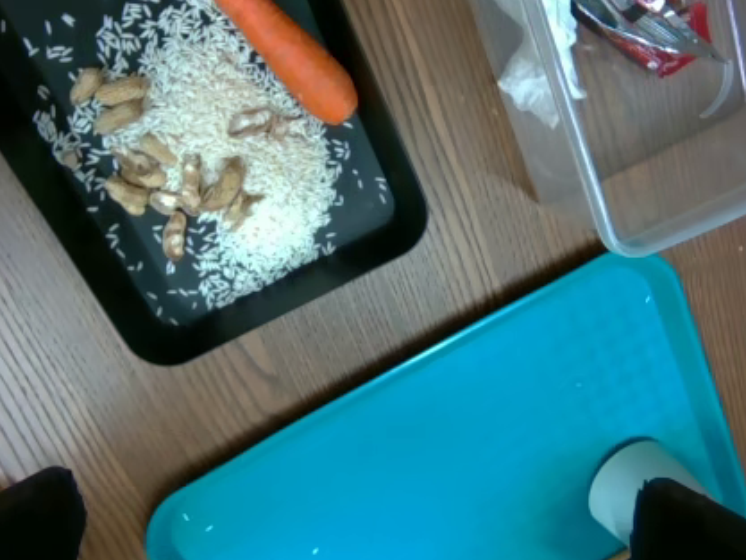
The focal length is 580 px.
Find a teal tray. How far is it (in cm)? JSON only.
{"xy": [403, 509], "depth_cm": 42.9}
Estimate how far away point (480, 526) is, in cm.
44.6
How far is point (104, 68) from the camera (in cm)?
31.1
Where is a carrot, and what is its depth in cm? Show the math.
Location: (305, 67)
Opposite edges: (260, 53), (293, 23)
Size in the image = sqrt((293 - 260)^2 + (53 - 23)^2) = 45 px
Physical size ≈ 2.3 cm
Distance from the camera = focal length * physical size / size in the image = 580 * 2.3 / 45 = 29.6 cm
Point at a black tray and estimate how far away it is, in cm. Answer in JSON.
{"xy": [169, 326], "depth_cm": 35.9}
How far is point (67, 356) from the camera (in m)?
0.356
